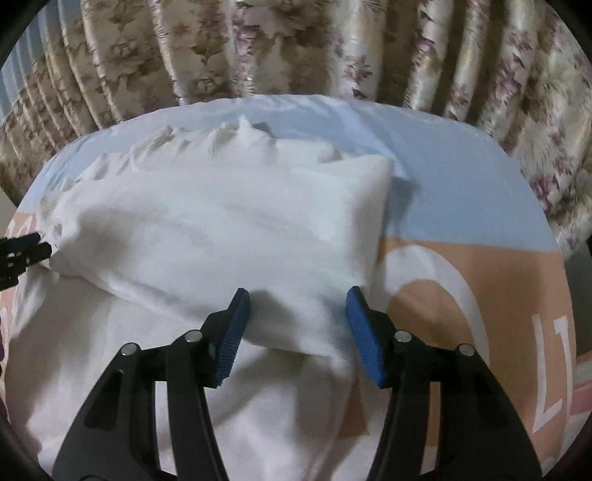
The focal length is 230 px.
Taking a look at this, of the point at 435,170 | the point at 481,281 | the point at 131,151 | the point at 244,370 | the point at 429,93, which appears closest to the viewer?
the point at 244,370

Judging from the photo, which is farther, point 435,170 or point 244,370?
point 435,170

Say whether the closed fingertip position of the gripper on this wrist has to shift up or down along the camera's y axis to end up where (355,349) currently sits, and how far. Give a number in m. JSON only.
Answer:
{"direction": "down", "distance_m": 0.022}

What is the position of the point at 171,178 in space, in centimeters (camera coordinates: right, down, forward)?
(-11.1, -5.2, 17.8)

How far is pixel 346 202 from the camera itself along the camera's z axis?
131mm

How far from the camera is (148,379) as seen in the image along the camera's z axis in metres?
0.057

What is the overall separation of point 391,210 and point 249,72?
1.307ft

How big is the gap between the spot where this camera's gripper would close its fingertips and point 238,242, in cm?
4.9

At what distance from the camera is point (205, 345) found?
2.79 inches

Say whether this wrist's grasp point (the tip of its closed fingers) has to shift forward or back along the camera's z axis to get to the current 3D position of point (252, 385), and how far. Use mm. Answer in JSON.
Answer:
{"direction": "back", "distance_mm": 29}

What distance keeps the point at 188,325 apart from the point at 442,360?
0.416 feet

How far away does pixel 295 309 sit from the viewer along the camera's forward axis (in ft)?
0.370

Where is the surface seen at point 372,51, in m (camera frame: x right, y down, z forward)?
(0.137, -0.332, 0.291)

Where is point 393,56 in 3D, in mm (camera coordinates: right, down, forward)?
(193, -357, 315)

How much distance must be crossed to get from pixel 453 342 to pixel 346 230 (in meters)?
0.099

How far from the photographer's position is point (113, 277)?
0.126 meters

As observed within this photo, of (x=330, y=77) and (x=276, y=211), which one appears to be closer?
(x=276, y=211)

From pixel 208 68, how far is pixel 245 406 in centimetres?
64.5

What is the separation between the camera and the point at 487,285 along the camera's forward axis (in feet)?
0.401

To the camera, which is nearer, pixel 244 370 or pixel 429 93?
pixel 244 370

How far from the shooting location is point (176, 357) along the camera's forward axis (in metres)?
0.061

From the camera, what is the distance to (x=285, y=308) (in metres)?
0.114

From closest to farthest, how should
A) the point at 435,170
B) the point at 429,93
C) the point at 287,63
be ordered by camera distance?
the point at 435,170 < the point at 429,93 < the point at 287,63

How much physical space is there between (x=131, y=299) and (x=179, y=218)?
6.8 centimetres

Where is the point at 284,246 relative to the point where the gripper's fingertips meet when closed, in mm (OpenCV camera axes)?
(-8, -31, 2)

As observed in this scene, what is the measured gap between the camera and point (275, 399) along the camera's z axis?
95mm

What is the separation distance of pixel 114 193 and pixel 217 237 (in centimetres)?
16.2
